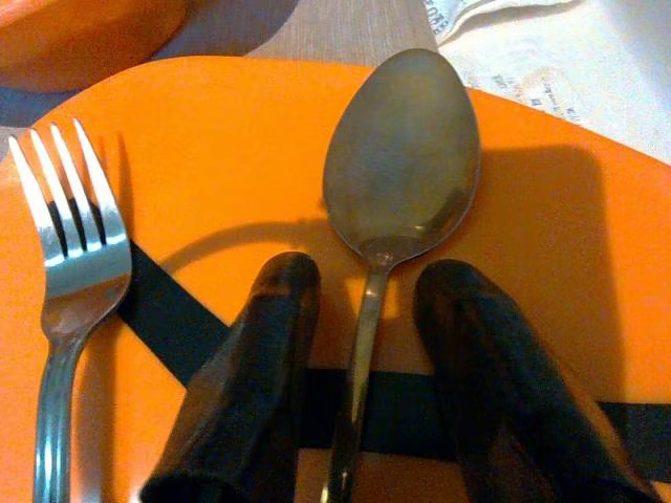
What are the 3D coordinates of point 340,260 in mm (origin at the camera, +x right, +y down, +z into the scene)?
(1, 4, 110)

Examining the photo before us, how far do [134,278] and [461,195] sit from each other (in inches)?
3.52

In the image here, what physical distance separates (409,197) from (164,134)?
78mm

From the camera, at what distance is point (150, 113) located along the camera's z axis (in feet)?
0.44

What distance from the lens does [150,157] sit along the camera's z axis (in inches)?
5.06

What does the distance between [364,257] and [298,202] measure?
0.02 meters

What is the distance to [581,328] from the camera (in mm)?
98

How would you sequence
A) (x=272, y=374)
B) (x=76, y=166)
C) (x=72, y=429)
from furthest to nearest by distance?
(x=76, y=166)
(x=72, y=429)
(x=272, y=374)

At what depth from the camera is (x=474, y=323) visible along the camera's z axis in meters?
0.07

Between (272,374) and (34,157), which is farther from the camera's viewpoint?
(34,157)

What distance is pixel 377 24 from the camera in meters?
0.15

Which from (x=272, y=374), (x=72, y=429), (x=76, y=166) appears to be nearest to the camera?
(x=272, y=374)

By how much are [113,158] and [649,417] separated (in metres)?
0.15

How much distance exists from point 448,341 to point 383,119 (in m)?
0.06

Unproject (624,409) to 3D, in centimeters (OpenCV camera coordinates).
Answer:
(6.2, 3.5, 9.0)

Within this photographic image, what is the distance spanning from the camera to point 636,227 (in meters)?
0.10

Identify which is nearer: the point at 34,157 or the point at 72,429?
the point at 72,429

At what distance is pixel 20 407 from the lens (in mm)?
102

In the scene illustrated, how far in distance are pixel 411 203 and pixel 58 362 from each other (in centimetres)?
9.1

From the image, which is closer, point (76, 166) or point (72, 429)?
point (72, 429)

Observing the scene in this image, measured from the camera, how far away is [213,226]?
11.8cm

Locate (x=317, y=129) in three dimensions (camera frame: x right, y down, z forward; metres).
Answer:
(-0.005, -0.034, 0.125)

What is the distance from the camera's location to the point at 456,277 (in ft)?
0.30
